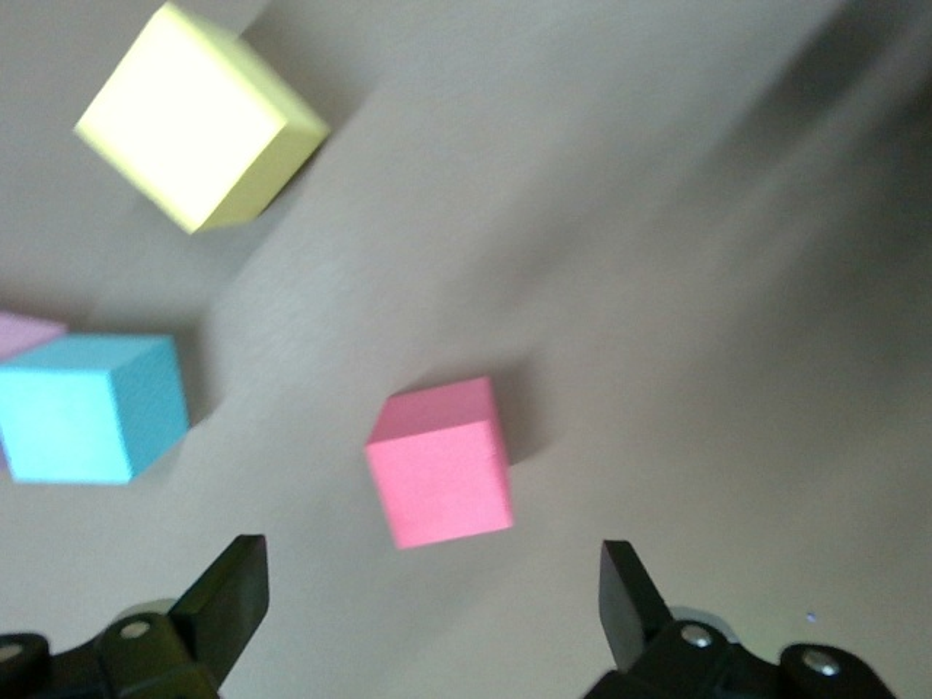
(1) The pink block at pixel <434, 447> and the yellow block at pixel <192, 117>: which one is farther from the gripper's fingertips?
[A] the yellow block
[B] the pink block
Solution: [A]
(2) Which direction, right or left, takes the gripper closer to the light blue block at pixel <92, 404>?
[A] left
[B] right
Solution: [A]
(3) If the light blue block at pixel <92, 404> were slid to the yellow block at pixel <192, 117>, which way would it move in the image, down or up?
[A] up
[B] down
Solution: [A]
